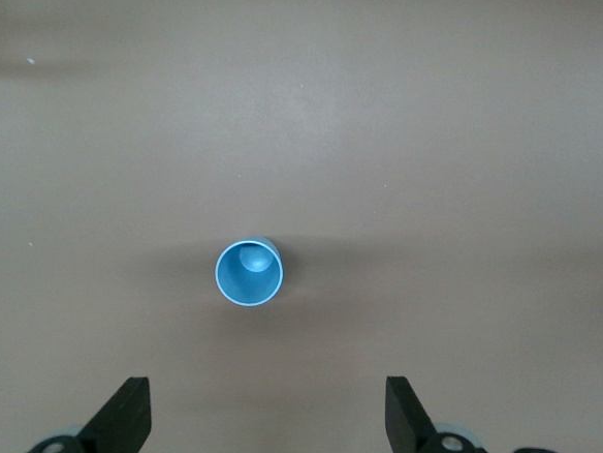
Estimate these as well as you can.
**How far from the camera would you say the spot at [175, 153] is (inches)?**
21.2in

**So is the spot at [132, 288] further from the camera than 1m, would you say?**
no

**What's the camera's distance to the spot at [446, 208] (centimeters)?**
56.2cm

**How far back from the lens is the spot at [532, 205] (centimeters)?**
56.5cm

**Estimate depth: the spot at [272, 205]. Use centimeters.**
55.5cm

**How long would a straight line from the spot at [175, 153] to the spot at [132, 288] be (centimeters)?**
20.3cm

